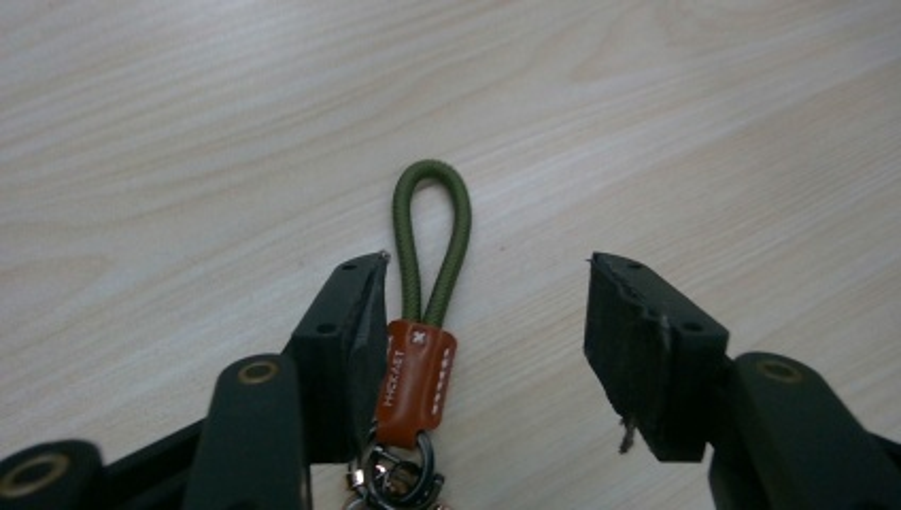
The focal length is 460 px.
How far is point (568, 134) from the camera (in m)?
0.198
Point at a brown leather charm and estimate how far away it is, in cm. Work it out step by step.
Pixel: (421, 343)
Endpoints: (405, 448), (424, 326)
Apparent span = √((424 - 405)² + (448 - 326)²) = 123 px
Physical span ≈ 3.9 cm
Depth = focal length · physical span / apparent span = 460 · 3.9 / 123 = 14.6 cm
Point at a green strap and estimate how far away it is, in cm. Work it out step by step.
Pixel: (430, 168)
Endpoints: (432, 160), (432, 324)
Apparent span = 324 - 160 = 164 px
Physical span ≈ 6.3 cm
Depth = focal length · physical span / apparent span = 460 · 6.3 / 164 = 17.7 cm
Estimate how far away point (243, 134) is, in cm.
18.2
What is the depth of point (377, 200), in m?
0.180
